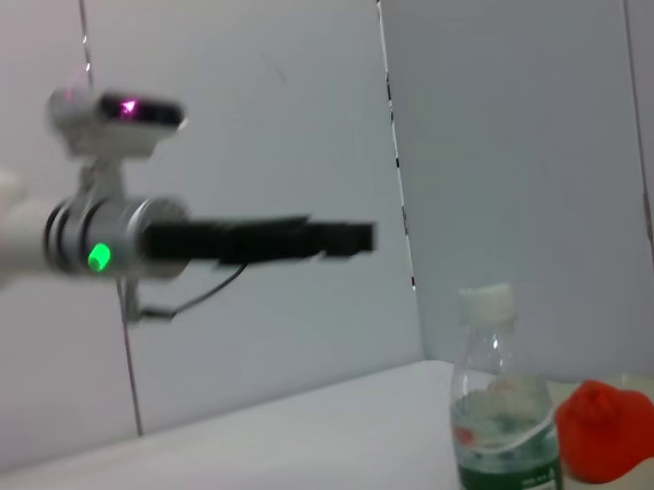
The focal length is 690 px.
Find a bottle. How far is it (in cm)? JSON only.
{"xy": [503, 426], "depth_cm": 39.3}
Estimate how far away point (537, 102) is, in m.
0.813
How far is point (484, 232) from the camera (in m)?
0.918
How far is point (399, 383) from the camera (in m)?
0.933
